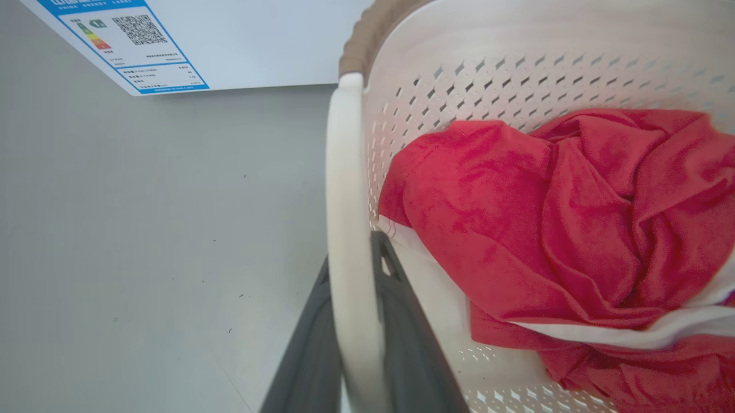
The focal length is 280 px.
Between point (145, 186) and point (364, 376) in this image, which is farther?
point (145, 186)

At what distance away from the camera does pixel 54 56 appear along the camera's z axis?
301 mm

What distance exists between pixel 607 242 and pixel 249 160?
0.28m

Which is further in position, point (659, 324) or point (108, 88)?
point (108, 88)

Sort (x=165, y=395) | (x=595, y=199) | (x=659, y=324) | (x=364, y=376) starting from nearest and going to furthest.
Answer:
(x=364, y=376)
(x=659, y=324)
(x=595, y=199)
(x=165, y=395)

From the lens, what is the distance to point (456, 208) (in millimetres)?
213

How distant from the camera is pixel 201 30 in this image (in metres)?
0.21

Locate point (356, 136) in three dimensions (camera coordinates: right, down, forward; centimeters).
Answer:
(-0.2, -1.8, 7.9)

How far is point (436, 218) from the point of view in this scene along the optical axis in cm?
21.5

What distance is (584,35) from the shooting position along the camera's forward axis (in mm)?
148

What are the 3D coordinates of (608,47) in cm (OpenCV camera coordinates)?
(14.3, -8.8, 15.6)

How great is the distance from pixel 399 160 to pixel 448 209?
0.175 feet

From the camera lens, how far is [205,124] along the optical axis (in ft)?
0.89

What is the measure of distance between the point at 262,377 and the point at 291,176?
16.9 cm

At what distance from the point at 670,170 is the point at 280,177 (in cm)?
27.7

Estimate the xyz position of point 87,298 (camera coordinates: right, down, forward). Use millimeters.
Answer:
(-246, 89, 238)

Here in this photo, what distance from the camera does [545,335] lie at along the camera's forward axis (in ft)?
0.59

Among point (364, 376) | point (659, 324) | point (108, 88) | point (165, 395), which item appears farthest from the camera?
point (108, 88)

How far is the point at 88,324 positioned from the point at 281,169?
21.6 cm

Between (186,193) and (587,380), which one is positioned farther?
(186,193)

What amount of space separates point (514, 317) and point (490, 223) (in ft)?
0.21

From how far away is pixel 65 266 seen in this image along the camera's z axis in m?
0.24

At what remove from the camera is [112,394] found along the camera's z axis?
220mm
